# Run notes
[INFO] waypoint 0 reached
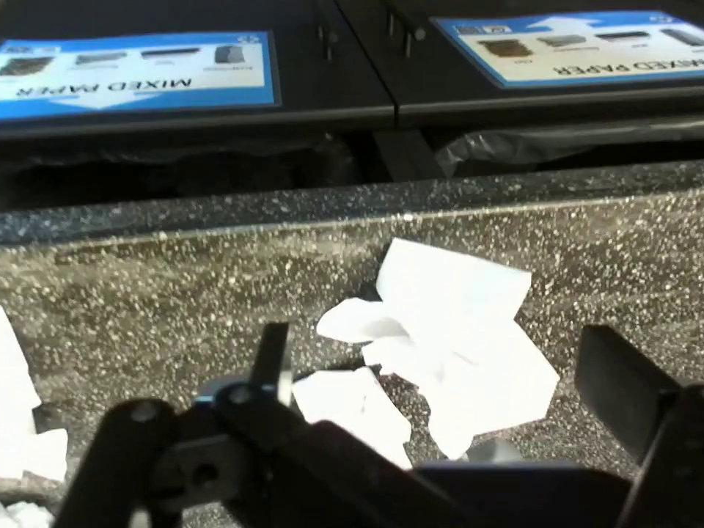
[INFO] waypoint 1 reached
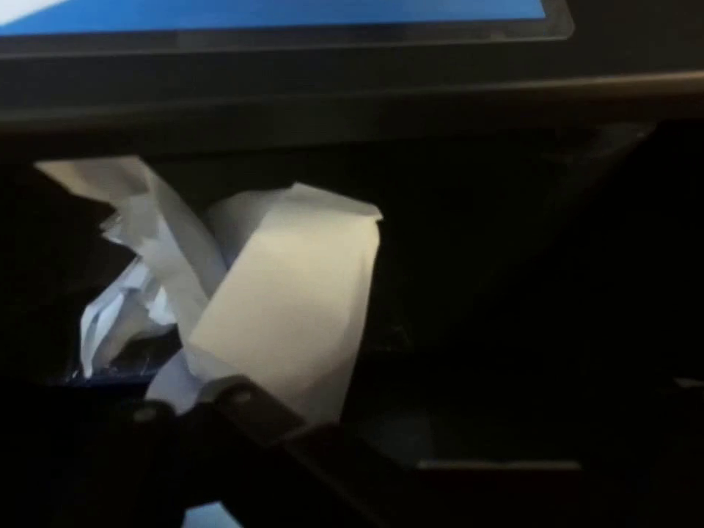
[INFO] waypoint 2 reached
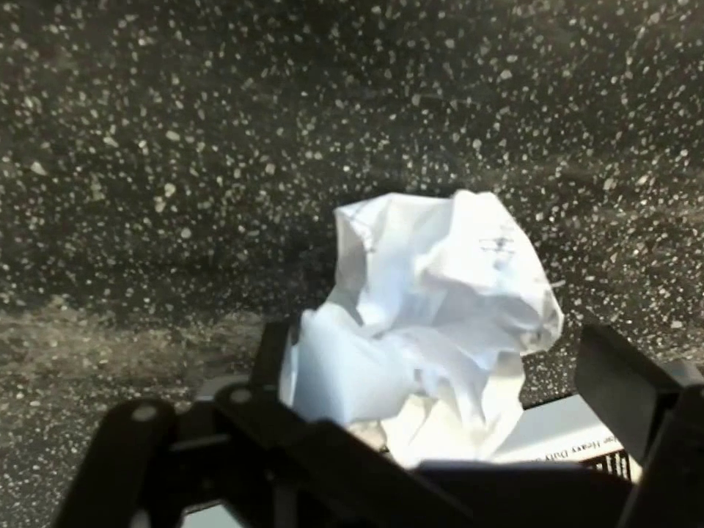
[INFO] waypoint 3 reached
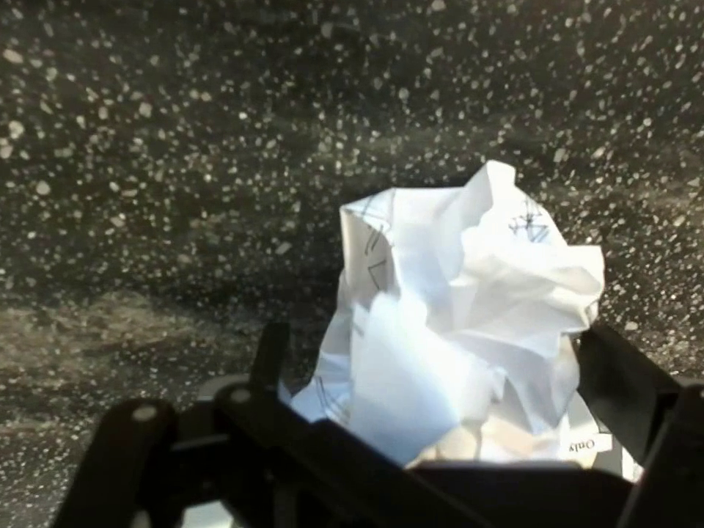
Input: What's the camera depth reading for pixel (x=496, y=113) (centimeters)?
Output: 14.8 cm
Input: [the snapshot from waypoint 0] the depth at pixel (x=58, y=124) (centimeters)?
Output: 40.5 cm
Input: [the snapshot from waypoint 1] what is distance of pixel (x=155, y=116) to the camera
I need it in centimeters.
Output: 13.4 cm
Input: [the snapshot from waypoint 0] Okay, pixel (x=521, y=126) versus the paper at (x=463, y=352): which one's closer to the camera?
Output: the paper at (x=463, y=352)
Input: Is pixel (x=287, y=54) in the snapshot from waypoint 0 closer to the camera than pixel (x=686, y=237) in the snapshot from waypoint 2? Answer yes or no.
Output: no
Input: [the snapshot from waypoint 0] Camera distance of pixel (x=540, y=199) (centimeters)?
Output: 29.4 cm
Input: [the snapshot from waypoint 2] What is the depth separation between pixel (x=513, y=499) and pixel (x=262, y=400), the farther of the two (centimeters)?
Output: 2.6 cm
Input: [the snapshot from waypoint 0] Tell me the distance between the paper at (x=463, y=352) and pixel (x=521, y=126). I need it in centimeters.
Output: 24.6 cm
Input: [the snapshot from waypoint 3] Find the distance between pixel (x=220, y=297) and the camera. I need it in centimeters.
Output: 17.1 cm
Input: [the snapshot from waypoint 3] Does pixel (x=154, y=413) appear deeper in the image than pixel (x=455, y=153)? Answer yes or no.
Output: no
